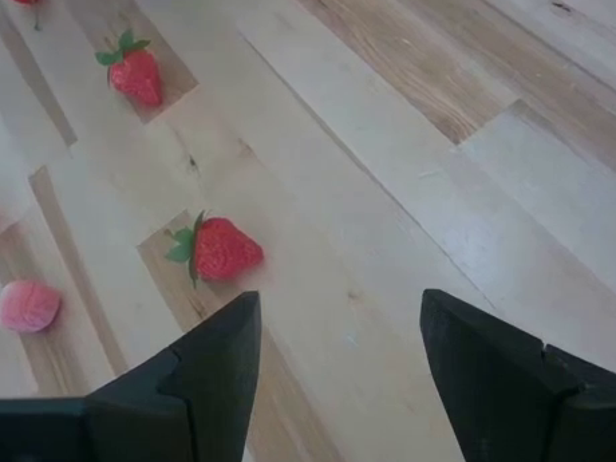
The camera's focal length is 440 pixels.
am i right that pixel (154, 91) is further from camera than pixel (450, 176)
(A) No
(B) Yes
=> B
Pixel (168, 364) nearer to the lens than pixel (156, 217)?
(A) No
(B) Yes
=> B
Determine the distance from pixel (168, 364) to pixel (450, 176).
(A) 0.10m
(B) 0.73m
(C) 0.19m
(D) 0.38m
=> C
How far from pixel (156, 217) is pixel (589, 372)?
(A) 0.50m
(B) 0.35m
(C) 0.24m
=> C
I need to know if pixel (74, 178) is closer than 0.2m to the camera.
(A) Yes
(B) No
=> B
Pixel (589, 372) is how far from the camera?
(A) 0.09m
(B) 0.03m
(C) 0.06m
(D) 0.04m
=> C
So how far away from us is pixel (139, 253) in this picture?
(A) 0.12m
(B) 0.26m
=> B
